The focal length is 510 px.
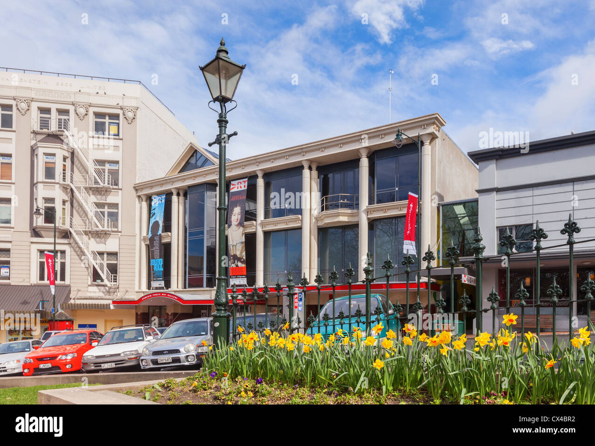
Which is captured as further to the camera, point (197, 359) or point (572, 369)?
point (197, 359)

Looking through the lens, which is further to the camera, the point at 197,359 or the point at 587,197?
the point at 587,197

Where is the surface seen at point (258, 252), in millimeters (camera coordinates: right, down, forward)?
(-2494, 1909, 32584)

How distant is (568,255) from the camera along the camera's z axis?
64.5 feet

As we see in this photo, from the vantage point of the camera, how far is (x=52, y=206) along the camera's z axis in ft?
120

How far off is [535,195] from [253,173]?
1785 centimetres

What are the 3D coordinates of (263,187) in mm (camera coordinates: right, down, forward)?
(-2214, -2322, 33335)

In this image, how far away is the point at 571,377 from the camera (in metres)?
4.19

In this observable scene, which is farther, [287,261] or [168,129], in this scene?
[168,129]

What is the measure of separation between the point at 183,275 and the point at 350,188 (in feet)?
47.9

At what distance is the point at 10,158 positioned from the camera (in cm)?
3670

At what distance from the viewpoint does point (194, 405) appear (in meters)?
4.93

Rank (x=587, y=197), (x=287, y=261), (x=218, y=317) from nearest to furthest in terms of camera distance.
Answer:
(x=218, y=317)
(x=587, y=197)
(x=287, y=261)

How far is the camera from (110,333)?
1553 centimetres

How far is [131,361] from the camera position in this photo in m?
13.9

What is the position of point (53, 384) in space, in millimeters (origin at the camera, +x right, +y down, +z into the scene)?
(-5405, 3588, 11204)

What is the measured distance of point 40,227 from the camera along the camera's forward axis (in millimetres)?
36143

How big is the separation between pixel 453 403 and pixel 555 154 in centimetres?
2107

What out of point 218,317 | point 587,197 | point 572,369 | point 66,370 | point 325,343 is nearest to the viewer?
point 572,369

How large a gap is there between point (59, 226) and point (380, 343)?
117 feet

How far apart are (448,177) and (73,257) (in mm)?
26992

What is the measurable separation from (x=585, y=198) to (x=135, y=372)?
64.5 ft

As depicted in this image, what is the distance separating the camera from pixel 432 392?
4.71 meters
